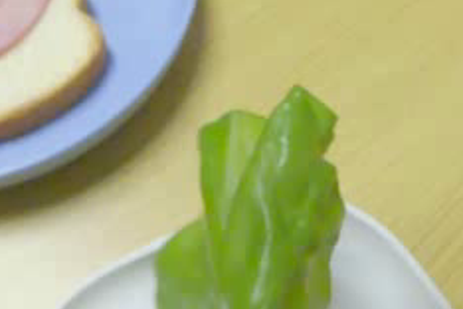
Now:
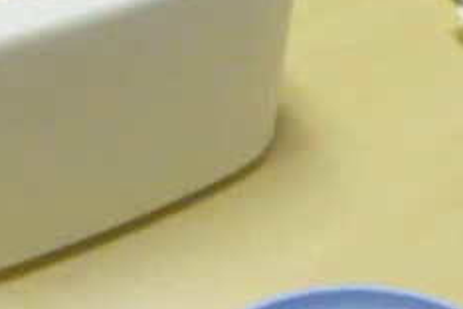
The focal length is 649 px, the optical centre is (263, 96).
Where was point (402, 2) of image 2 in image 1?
out of view
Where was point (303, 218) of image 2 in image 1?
out of view
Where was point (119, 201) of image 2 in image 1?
out of view
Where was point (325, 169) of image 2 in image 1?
out of view
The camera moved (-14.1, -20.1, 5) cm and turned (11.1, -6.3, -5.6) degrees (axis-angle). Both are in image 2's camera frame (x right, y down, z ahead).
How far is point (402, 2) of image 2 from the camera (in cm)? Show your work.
Same point in image 1: out of view, so can't triangulate
Depth ≈ 51.4 cm
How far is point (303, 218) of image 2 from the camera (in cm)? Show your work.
Same point in image 1: out of view, so can't triangulate
Depth ≈ 36.1 cm
